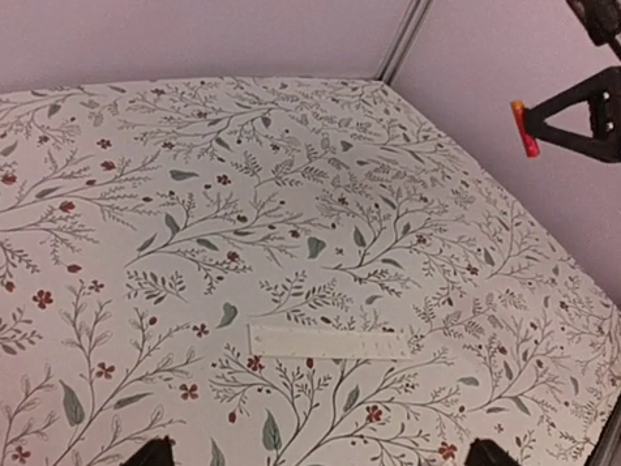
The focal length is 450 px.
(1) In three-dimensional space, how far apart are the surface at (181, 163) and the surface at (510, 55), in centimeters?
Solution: Straight line: 61.4 centimeters.
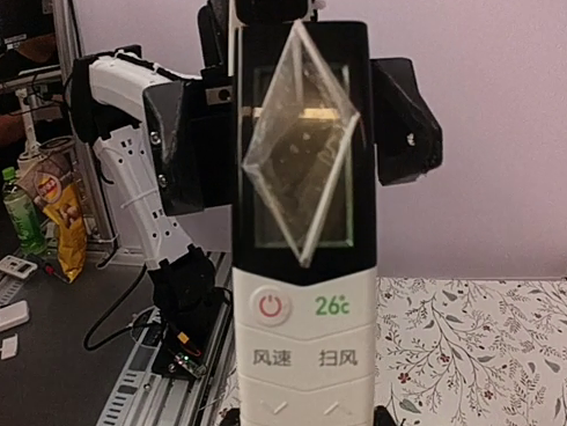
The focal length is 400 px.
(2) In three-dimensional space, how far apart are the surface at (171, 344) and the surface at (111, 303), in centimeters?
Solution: Straight line: 19.4 centimeters.
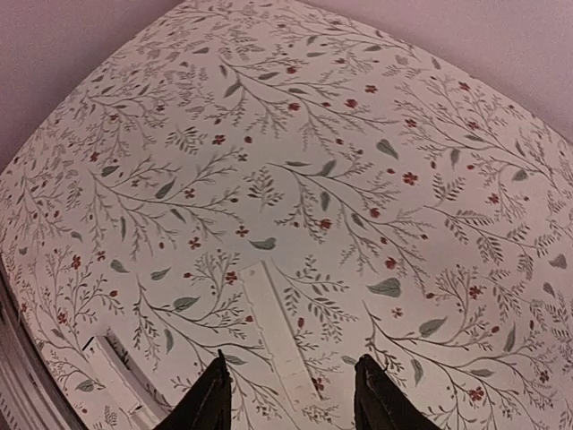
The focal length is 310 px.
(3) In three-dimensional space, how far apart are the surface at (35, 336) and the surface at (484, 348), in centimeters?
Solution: Straight line: 54.8 centimeters.
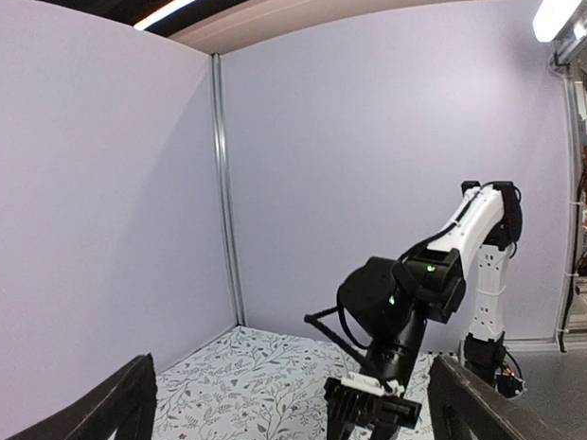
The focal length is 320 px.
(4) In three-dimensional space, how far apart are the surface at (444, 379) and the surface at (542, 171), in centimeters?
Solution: Straight line: 80.6 centimeters.
